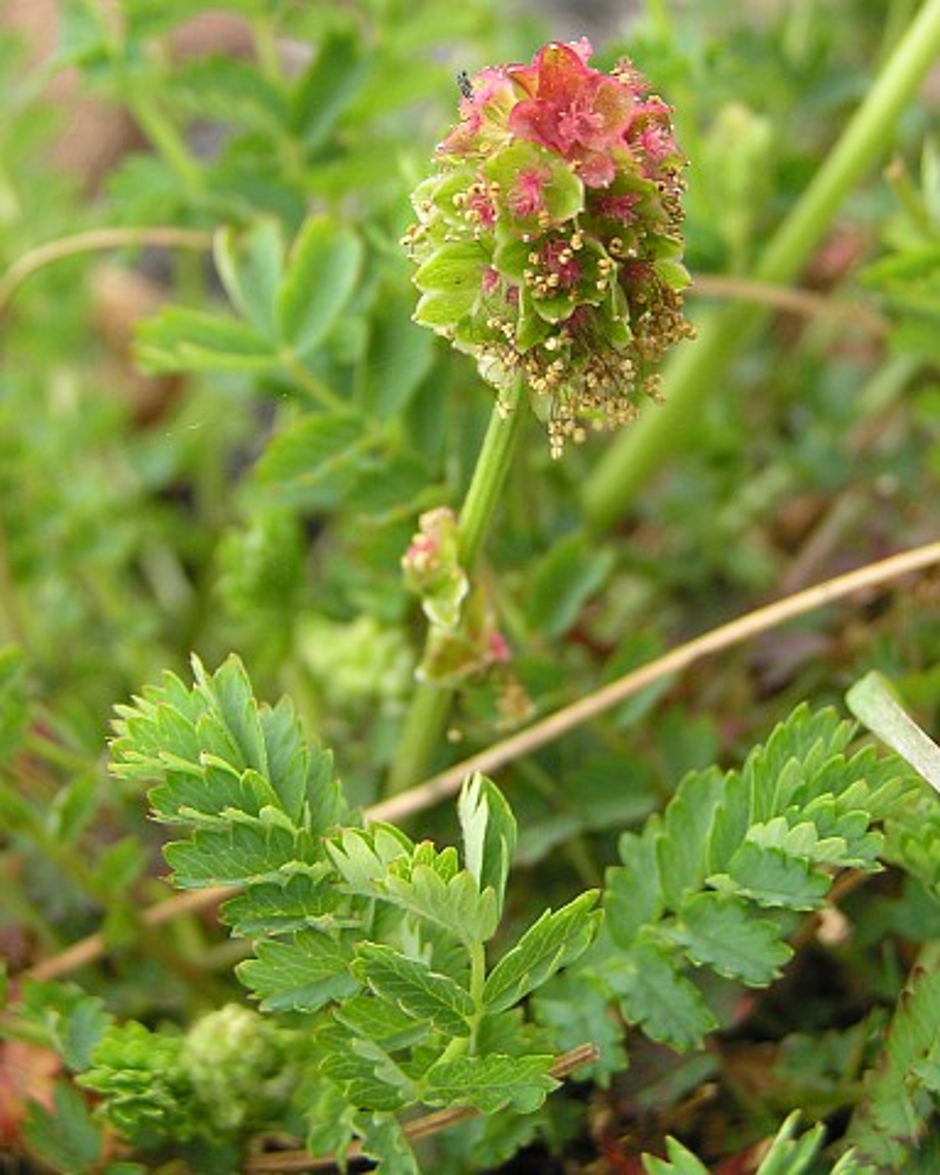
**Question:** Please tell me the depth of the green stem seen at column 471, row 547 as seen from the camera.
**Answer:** Roughly 10.2 centimeters from the viewpoint.

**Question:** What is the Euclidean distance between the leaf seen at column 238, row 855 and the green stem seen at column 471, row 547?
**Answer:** About 1.8 centimeters.

